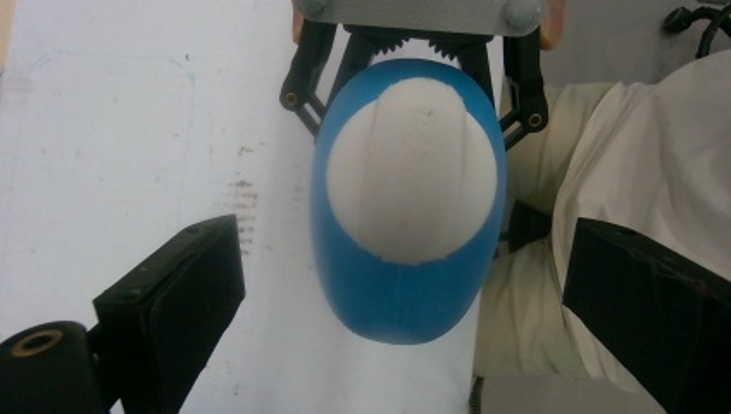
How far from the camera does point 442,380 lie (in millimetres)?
350

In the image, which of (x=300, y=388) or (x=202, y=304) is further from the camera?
(x=300, y=388)

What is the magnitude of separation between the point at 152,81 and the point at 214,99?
0.225ft

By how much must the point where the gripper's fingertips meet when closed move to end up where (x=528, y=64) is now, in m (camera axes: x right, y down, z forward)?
(0.051, -0.060, 0.026)

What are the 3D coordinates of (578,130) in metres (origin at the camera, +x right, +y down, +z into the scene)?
(0.260, -0.093, 0.449)

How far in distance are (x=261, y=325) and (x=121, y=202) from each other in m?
0.189

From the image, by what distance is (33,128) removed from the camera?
0.384 meters

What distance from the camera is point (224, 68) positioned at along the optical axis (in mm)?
374

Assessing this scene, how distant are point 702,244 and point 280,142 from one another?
396 millimetres

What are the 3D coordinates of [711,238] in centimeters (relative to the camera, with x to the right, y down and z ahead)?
(30.5, 2.8, 32.5)

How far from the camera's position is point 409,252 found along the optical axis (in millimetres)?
102

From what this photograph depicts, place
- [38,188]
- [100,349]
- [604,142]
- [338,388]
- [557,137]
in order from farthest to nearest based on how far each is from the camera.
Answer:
[557,137], [604,142], [38,188], [338,388], [100,349]

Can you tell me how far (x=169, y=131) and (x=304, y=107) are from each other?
277mm

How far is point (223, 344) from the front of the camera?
36.2cm

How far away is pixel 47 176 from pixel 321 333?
32.5 centimetres

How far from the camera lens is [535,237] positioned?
54.9 centimetres

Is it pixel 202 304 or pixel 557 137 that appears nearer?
pixel 202 304

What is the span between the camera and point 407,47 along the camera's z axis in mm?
360

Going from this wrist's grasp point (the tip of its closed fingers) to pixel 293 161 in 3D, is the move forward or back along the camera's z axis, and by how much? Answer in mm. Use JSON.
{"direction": "forward", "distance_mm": 253}

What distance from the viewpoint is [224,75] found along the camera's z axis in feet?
1.225

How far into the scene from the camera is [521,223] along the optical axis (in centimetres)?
56.7

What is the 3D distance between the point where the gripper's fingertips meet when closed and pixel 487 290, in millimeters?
388

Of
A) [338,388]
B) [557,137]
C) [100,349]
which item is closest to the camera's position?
[100,349]

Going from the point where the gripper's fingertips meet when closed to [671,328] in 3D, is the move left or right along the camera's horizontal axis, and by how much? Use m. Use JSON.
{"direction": "right", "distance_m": 0.046}

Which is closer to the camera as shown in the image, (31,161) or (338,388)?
(338,388)

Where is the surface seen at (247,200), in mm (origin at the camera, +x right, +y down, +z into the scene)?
(-114, -6, 367)

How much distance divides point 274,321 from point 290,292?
3.2 cm
